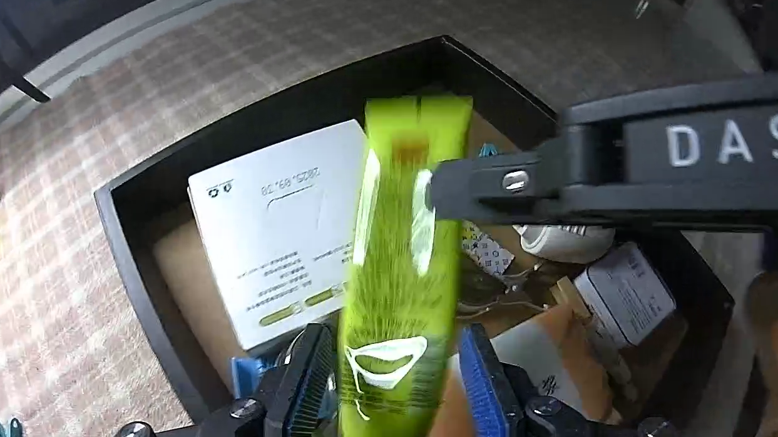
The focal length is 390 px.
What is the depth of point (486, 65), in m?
0.309
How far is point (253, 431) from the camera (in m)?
0.075
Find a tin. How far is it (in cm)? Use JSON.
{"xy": [628, 297], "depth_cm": 23.7}
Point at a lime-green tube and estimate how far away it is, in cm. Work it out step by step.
Pixel: (402, 309)
Edge pixels: (345, 292), (457, 302)
Apparent size = sqrt((457 - 345)**2 + (302 - 292)**2) = 112 px
True size ~ 3.6 cm
Distance from the camera = focal length * true size / apparent size = 390 * 3.6 / 112 = 12.5 cm
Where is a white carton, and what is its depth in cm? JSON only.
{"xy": [277, 234], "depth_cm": 21.3}
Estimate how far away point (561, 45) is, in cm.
47.2
